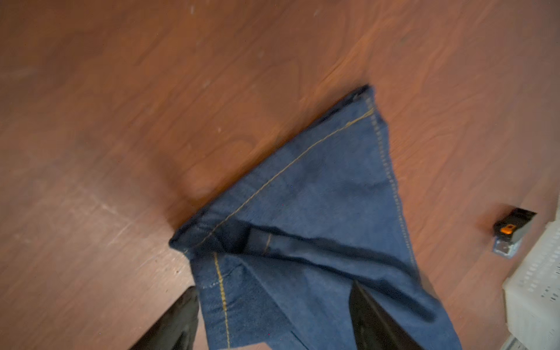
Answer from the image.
The spot at pixel (229, 236) appears at a camera distance of 13 centimeters.
The spot at pixel (442, 106) appears at a camera distance of 19 centimeters.
The spot at pixel (209, 12) appears at a camera distance of 10 centimeters.
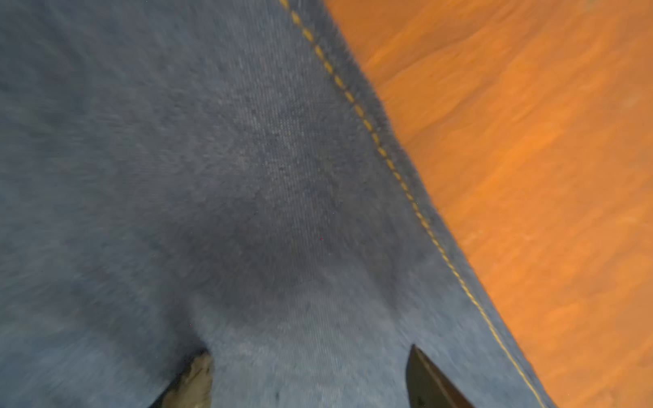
The spot at pixel (316, 266) appears at a camera distance of 9 centimeters.
The spot at pixel (363, 26) appears at a camera distance of 8 centimeters.
The spot at pixel (188, 361) appears at a camera distance of 9 centimeters.
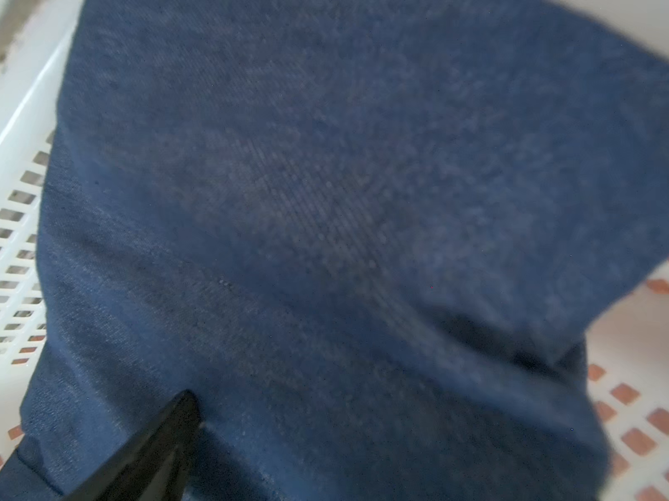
The spot at pixel (119, 87) appears at a camera distance of 8 centimeters.
The spot at pixel (25, 358) appears at a camera distance of 19 centimeters.
The spot at pixel (117, 358) appears at a camera distance of 10 centimeters.
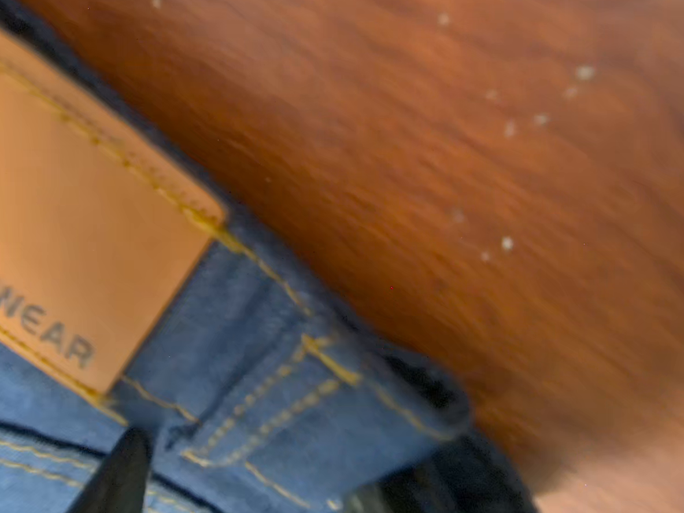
The spot at pixel (12, 298) appears at a camera distance of 6 centimeters.
The spot at pixel (135, 443) appears at a camera distance of 8 centimeters.
The spot at pixel (473, 147) appears at a camera distance of 5 centimeters.
